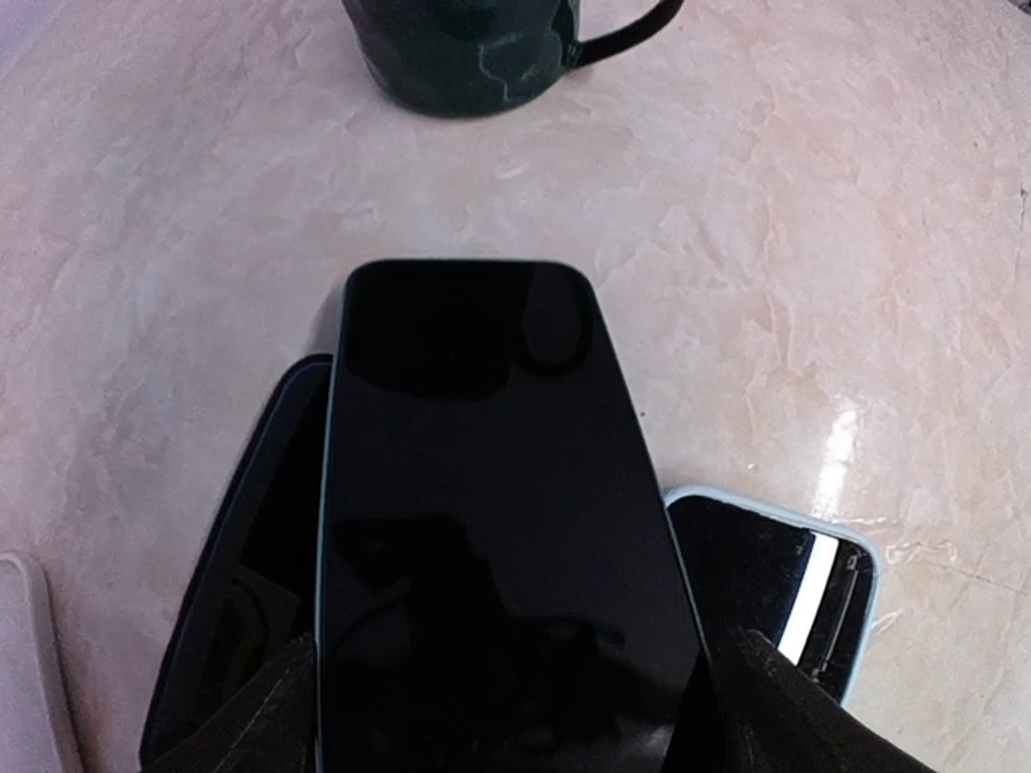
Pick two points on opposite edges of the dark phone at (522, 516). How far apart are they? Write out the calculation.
True size: about 6.8 cm
Endpoints: (322, 516), (664, 516)
Size in the image = 664 - 322 = 342 px
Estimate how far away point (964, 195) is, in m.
0.184
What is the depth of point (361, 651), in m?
0.090
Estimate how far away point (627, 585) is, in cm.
10.0
